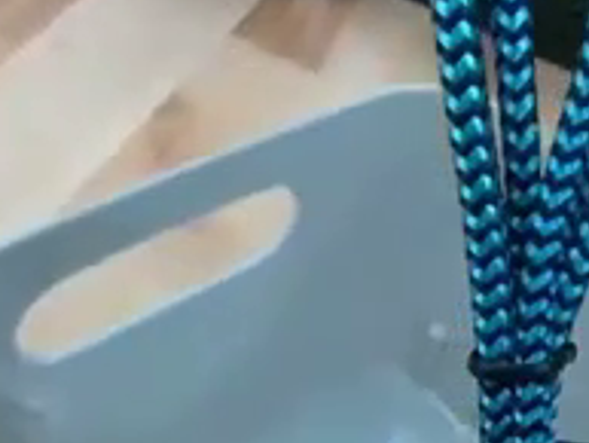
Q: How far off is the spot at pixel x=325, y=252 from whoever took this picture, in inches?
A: Approximately 8.1 in
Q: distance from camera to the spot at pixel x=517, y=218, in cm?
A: Approximately 8.5 cm
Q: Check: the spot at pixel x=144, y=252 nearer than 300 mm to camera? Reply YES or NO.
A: YES
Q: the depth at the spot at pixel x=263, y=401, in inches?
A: Approximately 8.5 in
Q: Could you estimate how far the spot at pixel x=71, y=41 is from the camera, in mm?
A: Approximately 307 mm
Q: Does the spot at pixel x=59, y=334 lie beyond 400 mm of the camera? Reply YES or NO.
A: NO
